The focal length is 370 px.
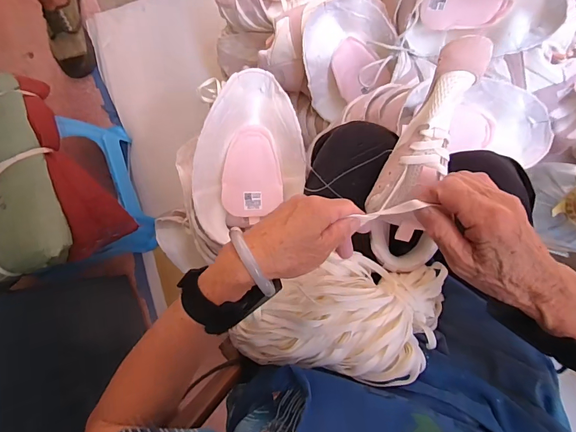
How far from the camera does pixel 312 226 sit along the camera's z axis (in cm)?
31.5

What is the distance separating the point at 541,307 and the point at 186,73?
781 millimetres

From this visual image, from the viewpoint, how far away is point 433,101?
1.167ft

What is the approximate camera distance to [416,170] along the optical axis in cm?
37.9

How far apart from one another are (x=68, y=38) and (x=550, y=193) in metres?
1.048

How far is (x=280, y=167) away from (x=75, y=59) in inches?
28.04

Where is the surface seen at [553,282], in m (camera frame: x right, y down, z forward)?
(0.198, 0.050, 0.278)

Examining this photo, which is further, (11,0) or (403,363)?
(11,0)

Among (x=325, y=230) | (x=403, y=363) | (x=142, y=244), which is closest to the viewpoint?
(x=325, y=230)

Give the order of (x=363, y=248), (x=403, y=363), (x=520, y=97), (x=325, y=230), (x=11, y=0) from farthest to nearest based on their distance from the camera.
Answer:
(x=11, y=0)
(x=520, y=97)
(x=363, y=248)
(x=403, y=363)
(x=325, y=230)

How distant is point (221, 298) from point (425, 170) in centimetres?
23.6

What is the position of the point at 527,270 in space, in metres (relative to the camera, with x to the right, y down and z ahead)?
(0.176, 0.040, 0.275)

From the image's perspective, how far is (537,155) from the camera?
554 mm

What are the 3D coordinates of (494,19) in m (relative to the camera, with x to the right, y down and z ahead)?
(0.320, -0.305, 0.579)

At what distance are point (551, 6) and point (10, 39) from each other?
3.925 ft

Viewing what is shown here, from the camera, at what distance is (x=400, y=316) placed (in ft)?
1.283

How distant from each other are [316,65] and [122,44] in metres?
0.583

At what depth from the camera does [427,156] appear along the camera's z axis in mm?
374

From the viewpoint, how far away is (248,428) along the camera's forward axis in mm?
373

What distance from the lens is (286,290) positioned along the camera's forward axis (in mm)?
430

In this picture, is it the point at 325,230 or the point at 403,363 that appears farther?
the point at 403,363

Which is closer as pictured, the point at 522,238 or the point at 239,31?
the point at 522,238

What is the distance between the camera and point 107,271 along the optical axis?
0.850m
